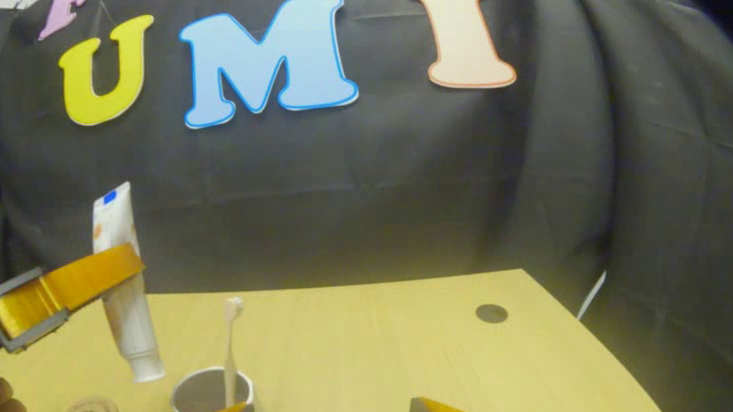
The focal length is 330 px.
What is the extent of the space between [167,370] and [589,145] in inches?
35.23

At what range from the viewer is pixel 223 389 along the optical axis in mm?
244

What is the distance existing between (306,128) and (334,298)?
0.353 metres

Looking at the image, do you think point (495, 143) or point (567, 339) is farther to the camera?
point (495, 143)

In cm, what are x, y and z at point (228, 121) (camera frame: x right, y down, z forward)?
(-26.1, -19.7, 57.6)

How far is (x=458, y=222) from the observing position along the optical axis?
0.614 m

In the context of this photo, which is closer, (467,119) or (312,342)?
(312,342)

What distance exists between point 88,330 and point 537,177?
0.929 meters

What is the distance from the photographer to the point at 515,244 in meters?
0.621

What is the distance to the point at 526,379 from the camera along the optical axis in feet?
1.009

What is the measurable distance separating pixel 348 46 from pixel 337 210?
362 mm

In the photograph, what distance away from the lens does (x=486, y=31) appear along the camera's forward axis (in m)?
0.537

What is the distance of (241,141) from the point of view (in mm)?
583

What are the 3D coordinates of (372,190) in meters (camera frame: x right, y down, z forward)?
(0.011, -0.032, 0.601)

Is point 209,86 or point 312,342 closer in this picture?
point 312,342

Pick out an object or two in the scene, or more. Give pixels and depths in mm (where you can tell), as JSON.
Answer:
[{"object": "tabletop", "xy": [388, 359], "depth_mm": 374}, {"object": "cup", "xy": [206, 394], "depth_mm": 234}, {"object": "toothbrush", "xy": [231, 348]}]

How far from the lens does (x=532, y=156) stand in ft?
1.916

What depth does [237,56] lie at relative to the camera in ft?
1.807
